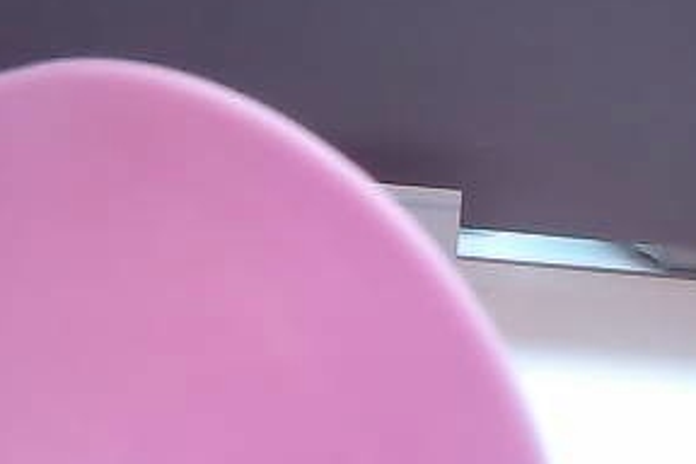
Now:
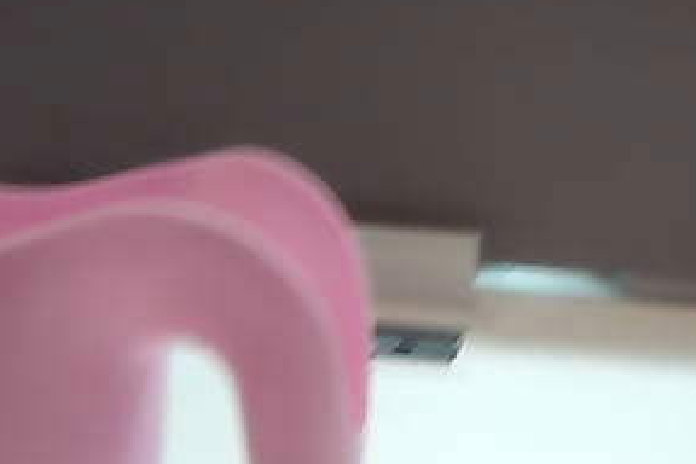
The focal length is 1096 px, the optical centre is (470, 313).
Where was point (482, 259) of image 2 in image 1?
[465, 225]
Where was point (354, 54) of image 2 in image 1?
out of view
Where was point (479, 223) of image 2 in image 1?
[460, 186]
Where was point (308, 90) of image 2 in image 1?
out of view
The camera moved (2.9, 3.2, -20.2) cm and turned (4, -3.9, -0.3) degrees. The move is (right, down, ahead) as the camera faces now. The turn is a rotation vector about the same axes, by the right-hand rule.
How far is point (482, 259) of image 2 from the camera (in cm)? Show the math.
In image 1: (465, 225)
Lens distortion: small
With the camera's turn undone = (465, 225) rotated by (-4, 3.9, 0.3) degrees = (540, 302)
Disparity in x = 540 − 482 = 58 px
Pixels from centre = 540 − 470 = 70 px
Depth = (focal length × move right − pixels from centre × move ahead) / disparity = (1096 × 2.9 − 70 × (-20.2)) / 58 = (3178.4 − (-1414)) / 58 = 4592.4 / 58 = 79.2 cm
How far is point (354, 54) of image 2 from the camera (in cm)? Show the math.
In image 1: out of view, so can't triangulate
Depth ≈ 74.2 cm
